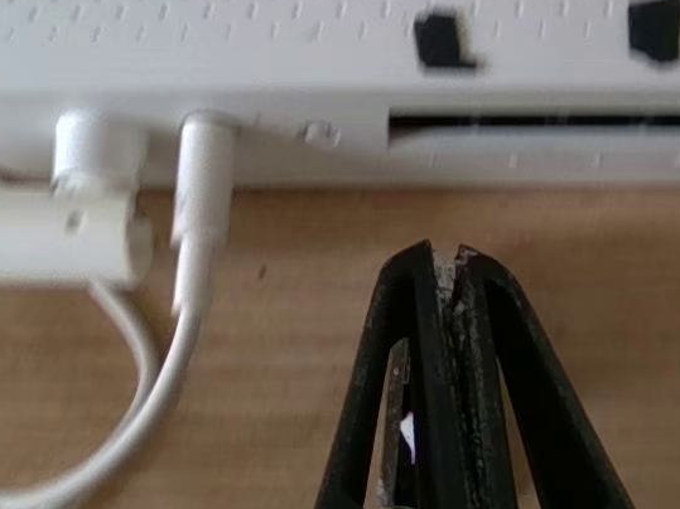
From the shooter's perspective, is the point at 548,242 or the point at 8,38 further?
the point at 548,242

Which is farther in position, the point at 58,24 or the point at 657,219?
the point at 657,219

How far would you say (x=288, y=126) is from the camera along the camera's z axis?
128mm

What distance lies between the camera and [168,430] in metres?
0.136

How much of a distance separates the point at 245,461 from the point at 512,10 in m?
0.081

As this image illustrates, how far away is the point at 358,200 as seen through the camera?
5.84 inches

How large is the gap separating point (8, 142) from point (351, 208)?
2.26 inches

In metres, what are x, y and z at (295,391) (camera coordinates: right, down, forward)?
(-0.007, 0.023, 0.137)

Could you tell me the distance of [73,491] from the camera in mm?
124

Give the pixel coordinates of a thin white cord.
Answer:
(144, 376)

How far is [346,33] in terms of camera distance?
0.119 m

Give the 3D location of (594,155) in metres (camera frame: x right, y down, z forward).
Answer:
(0.042, -0.016, 0.135)

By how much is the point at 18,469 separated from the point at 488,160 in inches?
3.65

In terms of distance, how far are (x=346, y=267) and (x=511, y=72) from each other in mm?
46

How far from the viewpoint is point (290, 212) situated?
0.487 ft

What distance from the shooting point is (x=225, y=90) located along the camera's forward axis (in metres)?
0.119

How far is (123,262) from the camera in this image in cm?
11.9
